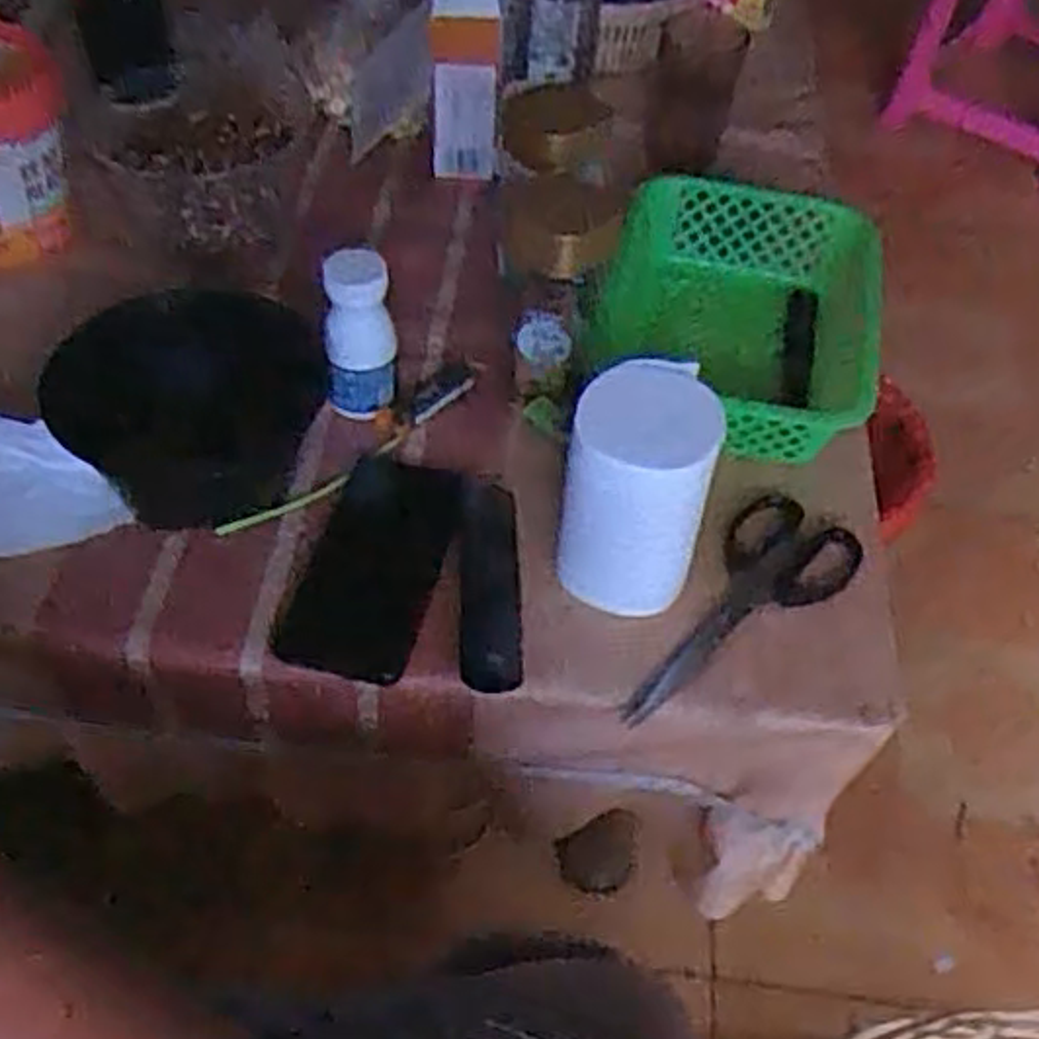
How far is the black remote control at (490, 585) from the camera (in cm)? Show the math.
Edges: (487, 478), (491, 694)
Real size across the line of sight ≈ 12.8 cm
Apparent size = √((491 − 487)² + (694 − 478)²) = 216 px
Focal length ≈ 1120 px
Distance from the camera = focal length × real size / apparent size = 1120 × 12.8 / 216 = 66.4 cm
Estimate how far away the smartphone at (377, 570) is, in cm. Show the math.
Edges: (410, 462), (329, 674)
Real size across the line of sight ≈ 13.9 cm
Apparent size = √((410 − 329)² + (674 − 462)²) = 227 px
Distance from the camera = focal length × real size / apparent size = 1120 × 13.9 / 227 = 68.6 cm
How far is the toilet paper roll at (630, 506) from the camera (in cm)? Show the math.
Edges: (666, 361), (599, 613)
Real size across the line of sight ≈ 15.1 cm
Apparent size = √((666 − 599)² + (613 − 361)²) = 261 px
Distance from the camera = focal length × real size / apparent size = 1120 × 15.1 / 261 = 64.8 cm
